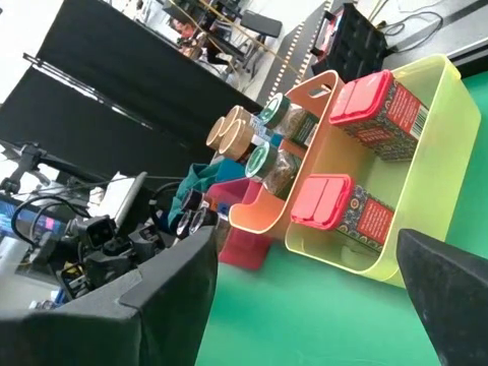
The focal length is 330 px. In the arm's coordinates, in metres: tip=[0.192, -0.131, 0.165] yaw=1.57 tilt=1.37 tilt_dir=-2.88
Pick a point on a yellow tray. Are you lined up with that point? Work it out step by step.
Yellow tray: at (415, 184)
Going straight down, the gripper lands: right of the picture
Gap right in the picture ≈ 0.003 m
Gap up in the picture ≈ 0.106 m
Picture right, in the arm's axes = (cos(yaw), sin(yaw)) = (cos(1.57), sin(1.57)) = (0.001, 1.000)
Picture up, in the arm's axes = (-sin(yaw), cos(yaw)) = (-1.000, 0.001)
Move = gap right × picture right + gap up × picture up = 0.003 × (0.001, 1.000) + 0.106 × (-1.000, 0.001) = (-0.106, 0.003) m
Target = tip + move = (0.192, -0.131) + (-0.106, 0.003) = (0.086, -0.128) m
Distance to move = √((-0.106)² + 0.003²) = 0.106 m
Lined up (within 0.02 m)? 0.106 ≥ 0.02, so no
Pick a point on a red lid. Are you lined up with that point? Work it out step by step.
Red lid: at (325, 192)
Going straight down, the gripper lands: right of the picture
Gap right in the picture ≈ -0.058 m
Gap up in the picture ≈ 0.136 m
Picture right, in the arm's axes = (cos(yaw), sin(yaw)) = (cos(1.57), sin(1.57)) = (0.001, 1.000)
Picture up, in the arm's axes = (-sin(yaw), cos(yaw)) = (-1.000, 0.001)
Move = gap right × picture right + gap up × picture up = -0.058 × (0.001, 1.000) + 0.136 × (-1.000, 0.001) = (-0.136, -0.058) m
Target = tip + move = (0.192, -0.131) + (-0.136, -0.058) = (0.056, -0.189) m
Distance to move = √((-0.136)² + (-0.058)²) = 0.148 m
Lined up (within 0.02 m)? 0.148 ≥ 0.02, so no
